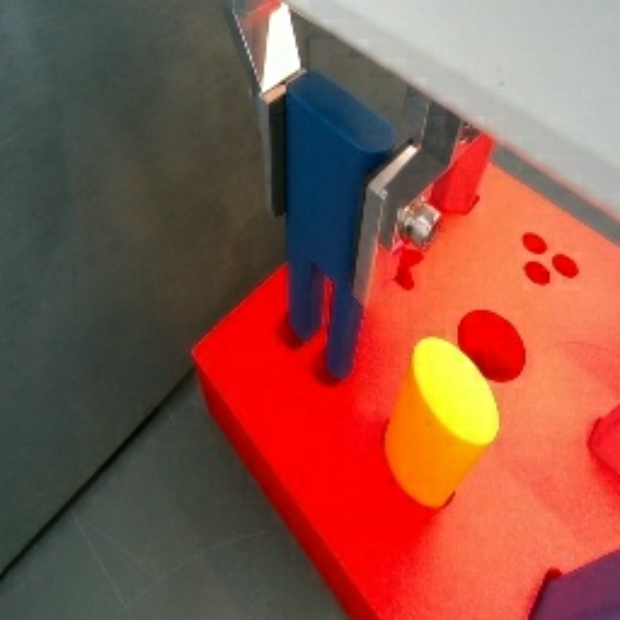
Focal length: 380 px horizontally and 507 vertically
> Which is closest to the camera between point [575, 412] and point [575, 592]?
point [575, 592]
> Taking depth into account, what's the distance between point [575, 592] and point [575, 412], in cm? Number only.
7.6
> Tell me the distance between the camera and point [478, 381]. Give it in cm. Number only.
13.3
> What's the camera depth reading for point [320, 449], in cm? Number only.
17.3
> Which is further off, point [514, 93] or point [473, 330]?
point [473, 330]
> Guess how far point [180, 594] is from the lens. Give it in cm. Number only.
18.7
